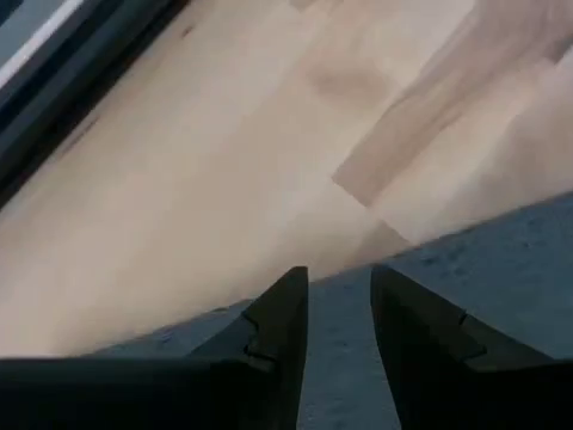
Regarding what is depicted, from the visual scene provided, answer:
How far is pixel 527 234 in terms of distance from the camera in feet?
0.497

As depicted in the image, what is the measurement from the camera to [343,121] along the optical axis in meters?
0.162

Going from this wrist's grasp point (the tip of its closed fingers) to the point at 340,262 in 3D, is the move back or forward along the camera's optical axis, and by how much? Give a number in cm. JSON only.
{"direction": "forward", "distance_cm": 4.8}

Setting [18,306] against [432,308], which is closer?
[432,308]

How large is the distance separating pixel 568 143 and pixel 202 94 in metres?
0.157

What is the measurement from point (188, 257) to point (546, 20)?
185 mm

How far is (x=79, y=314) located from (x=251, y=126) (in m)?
0.105

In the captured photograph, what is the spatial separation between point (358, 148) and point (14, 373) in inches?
5.64

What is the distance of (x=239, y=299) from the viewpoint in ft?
0.519

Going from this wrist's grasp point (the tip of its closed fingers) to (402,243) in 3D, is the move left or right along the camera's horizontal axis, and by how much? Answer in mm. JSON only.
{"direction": "right", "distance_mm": 31}

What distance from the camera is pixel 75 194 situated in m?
0.166

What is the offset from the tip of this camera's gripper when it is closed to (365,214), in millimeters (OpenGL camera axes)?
(16, 20, -50)

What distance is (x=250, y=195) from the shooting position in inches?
6.37

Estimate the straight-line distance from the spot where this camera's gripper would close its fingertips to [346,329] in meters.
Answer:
0.052

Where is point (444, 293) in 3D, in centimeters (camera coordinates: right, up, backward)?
(6.4, -3.1, -15.1)

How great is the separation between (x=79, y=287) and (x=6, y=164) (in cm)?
5.6

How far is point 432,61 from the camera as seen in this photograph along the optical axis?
16.3cm

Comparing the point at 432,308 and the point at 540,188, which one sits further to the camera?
the point at 540,188

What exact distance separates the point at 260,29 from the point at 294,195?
0.243 feet

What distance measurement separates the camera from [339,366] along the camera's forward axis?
0.152 m

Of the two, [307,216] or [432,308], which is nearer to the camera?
[432,308]

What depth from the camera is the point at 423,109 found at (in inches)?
6.33

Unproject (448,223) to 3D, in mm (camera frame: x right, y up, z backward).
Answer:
(67, -4, -156)

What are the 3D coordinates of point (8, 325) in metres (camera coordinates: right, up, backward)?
(-0.113, -0.045, -0.162)

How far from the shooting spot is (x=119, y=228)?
164mm
